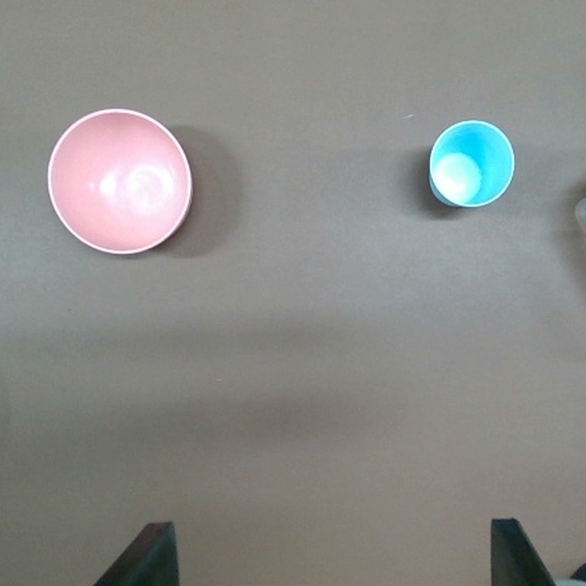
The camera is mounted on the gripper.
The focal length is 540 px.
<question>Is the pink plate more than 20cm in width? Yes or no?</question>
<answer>no</answer>
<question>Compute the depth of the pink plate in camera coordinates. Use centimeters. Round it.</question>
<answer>55cm</answer>
